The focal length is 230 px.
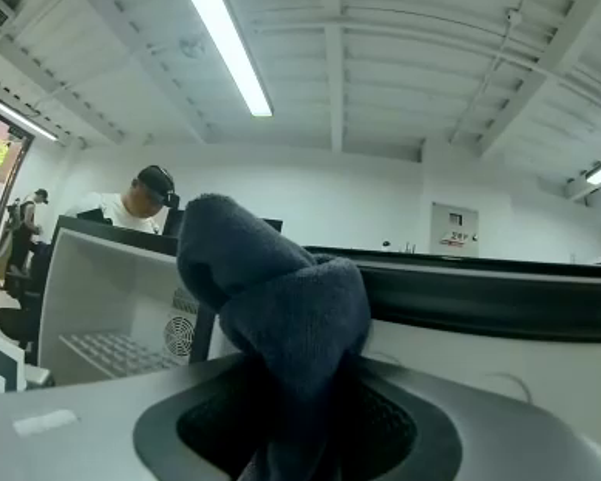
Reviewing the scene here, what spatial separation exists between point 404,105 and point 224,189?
2.13m

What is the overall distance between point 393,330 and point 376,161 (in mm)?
2650

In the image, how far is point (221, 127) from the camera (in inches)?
110.03

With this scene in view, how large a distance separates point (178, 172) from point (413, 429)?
3.40 meters

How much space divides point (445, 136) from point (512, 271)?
270.5cm

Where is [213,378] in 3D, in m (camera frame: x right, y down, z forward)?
(-0.030, 0.047, 0.071)

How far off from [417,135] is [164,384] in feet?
9.03

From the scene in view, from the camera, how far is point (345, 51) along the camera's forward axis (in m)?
1.48

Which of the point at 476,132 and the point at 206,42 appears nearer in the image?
the point at 206,42

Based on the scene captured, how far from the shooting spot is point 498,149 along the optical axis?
1848mm

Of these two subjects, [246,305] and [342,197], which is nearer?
[246,305]

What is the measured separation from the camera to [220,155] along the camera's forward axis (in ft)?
9.29

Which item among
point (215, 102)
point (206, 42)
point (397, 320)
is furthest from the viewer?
point (215, 102)

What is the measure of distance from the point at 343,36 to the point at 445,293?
6.455ft

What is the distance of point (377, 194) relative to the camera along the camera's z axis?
7.764ft

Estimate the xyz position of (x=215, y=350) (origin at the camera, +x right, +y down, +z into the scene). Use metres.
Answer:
(-0.059, 0.076, 0.149)

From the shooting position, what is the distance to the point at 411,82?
1598 millimetres

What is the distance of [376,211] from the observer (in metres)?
2.32

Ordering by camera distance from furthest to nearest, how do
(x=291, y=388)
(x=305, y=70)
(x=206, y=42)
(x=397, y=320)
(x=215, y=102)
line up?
(x=215, y=102), (x=305, y=70), (x=206, y=42), (x=397, y=320), (x=291, y=388)

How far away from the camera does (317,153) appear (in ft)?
8.53

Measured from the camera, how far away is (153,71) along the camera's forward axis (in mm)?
1789

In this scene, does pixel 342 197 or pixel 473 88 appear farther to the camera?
pixel 342 197

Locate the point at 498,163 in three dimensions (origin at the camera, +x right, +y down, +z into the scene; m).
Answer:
(2.158, -0.845, 2.016)
